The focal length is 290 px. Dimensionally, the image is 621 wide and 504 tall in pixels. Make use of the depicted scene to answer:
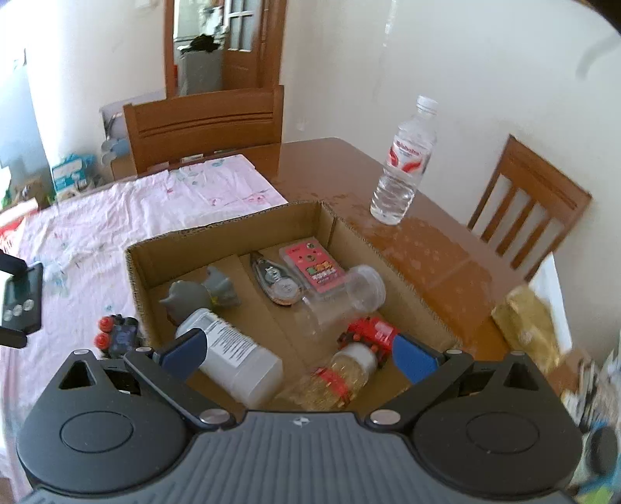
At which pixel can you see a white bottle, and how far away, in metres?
[233,355], 0.203 metres

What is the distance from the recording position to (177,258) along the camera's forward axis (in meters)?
0.31

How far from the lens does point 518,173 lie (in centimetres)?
77.8

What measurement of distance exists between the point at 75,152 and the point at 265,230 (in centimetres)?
170.9

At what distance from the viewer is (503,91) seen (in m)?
0.73

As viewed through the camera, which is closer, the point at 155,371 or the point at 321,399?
the point at 155,371

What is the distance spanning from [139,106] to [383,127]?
3.880ft

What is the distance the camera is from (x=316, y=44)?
1421 millimetres

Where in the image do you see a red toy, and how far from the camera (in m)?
(371, 332), 0.276 m

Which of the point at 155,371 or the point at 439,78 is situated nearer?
the point at 155,371

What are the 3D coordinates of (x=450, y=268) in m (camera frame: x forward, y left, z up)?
(0.418, -0.239, -0.004)

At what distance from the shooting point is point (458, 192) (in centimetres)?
109.6

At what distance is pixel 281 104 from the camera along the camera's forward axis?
24.51 inches

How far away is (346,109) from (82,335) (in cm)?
163.7

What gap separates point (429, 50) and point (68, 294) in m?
1.44

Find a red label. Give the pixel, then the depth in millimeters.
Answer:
(338, 382), 213 millimeters

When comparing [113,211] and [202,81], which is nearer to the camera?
[113,211]

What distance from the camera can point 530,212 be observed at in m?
0.80

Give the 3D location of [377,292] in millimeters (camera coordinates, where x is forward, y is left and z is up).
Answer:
(294, -81, -28)

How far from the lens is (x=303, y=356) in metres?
0.28
